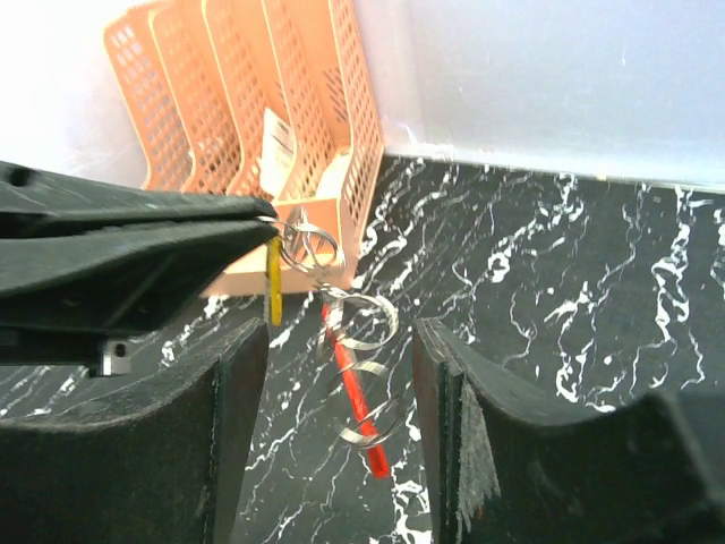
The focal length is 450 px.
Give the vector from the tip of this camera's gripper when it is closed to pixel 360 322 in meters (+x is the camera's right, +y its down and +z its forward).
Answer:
(0.005, 0.033, 0.332)

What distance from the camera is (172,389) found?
8.4 centimetres

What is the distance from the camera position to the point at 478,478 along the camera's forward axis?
74 millimetres

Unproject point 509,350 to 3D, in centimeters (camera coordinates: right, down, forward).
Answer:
(13.5, 6.9, 41.3)

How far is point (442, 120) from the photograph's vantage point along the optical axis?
2.132 feet

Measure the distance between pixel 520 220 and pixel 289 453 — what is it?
36.3 cm

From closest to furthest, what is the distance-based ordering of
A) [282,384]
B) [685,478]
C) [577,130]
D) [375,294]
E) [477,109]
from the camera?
1. [685,478]
2. [282,384]
3. [375,294]
4. [577,130]
5. [477,109]

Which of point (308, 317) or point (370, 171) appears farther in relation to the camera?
point (370, 171)

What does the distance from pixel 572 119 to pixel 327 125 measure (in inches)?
13.94

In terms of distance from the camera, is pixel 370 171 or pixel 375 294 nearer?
pixel 375 294

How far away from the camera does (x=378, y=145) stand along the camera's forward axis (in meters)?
0.698

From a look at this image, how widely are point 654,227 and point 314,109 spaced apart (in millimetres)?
469

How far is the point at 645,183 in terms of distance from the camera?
52.0 centimetres

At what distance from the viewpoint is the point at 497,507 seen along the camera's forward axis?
0.068m

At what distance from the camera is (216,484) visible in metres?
0.091

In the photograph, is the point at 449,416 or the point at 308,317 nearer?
the point at 449,416

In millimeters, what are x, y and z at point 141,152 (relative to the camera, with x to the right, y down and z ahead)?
(-365, -203, 725)

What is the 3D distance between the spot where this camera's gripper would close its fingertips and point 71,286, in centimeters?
10.2

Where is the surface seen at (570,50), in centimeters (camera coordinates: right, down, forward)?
(23.5, -25.6, 50.0)

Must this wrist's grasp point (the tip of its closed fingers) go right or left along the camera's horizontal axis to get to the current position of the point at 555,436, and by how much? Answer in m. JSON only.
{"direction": "right", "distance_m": 0.028}

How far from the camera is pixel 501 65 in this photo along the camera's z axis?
1.808 ft

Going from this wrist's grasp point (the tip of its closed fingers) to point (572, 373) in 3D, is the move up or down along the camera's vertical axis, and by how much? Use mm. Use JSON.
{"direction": "down", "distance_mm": 67}

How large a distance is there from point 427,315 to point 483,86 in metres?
0.325

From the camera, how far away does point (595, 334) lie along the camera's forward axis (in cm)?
40.2

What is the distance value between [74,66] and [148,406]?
735mm

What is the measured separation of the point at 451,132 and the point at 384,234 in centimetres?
20.3

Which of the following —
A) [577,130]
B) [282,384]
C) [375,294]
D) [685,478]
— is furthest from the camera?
[577,130]
